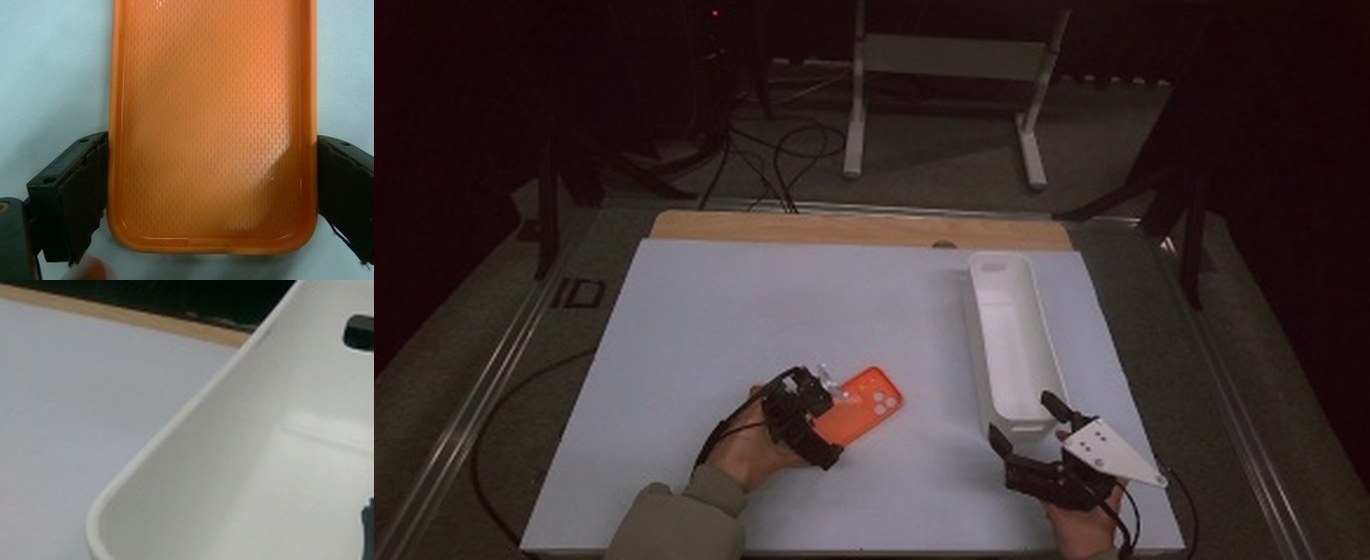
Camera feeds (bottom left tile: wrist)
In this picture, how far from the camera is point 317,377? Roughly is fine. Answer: 36 cm
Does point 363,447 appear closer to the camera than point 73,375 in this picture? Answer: yep
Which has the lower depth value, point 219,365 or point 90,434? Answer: point 90,434
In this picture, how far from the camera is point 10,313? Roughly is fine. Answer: 51 cm
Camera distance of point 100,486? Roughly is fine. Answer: 28 cm
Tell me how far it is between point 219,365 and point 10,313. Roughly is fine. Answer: 21 cm
